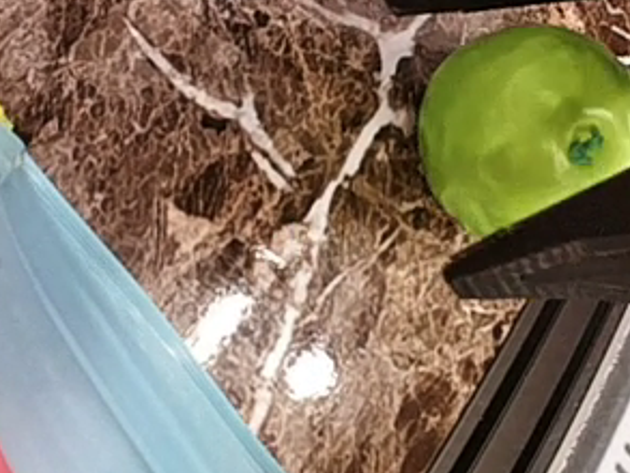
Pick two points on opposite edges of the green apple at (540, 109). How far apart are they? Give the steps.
Actual size ~ 7.4 cm
Edges: (423, 168), (627, 66)
Size in pixels = sqrt((627 - 423)**2 + (168 - 66)**2) = 228 px
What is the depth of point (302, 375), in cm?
22.9
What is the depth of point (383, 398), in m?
0.248
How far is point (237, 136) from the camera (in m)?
0.224
